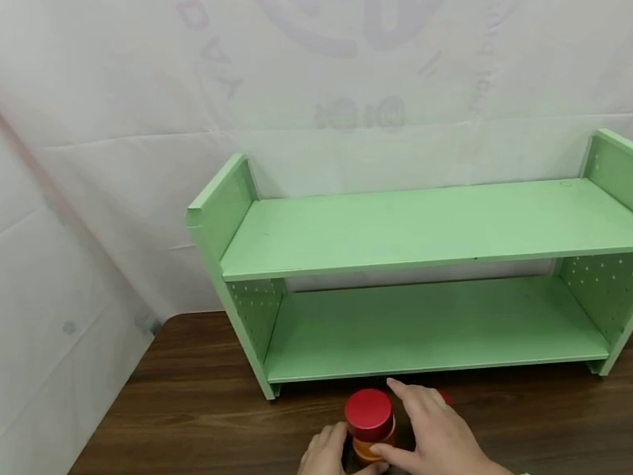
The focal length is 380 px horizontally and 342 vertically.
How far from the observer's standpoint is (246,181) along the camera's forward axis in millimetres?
571

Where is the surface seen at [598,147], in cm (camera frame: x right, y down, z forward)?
(39.0, -14.1, 47.6)

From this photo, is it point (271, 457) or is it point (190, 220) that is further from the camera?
point (271, 457)

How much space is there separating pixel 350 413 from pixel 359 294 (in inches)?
11.22

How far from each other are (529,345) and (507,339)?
3.1 centimetres

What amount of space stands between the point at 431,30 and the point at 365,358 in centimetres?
47.5

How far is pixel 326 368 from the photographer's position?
0.55m

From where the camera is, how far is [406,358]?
0.54 meters

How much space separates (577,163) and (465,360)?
0.36m

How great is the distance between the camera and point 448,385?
0.55m

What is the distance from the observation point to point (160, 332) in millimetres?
772

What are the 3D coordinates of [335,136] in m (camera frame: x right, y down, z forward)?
(0.026, -0.148, 0.514)

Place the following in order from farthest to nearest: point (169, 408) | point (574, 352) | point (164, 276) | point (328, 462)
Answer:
1. point (164, 276)
2. point (169, 408)
3. point (574, 352)
4. point (328, 462)

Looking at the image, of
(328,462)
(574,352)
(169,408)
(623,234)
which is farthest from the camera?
(169,408)

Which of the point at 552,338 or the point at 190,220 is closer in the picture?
the point at 190,220

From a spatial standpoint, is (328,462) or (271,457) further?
(271,457)

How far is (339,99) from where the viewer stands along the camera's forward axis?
1.569 feet

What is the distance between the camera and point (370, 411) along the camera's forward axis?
41.3 centimetres

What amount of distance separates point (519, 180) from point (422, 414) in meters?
0.39

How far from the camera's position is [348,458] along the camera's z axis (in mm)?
478

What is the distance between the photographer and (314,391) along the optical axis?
583 mm

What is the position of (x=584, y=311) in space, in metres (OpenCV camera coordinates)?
(0.422, 0.129, 0.540)

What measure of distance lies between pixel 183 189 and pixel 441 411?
474 mm
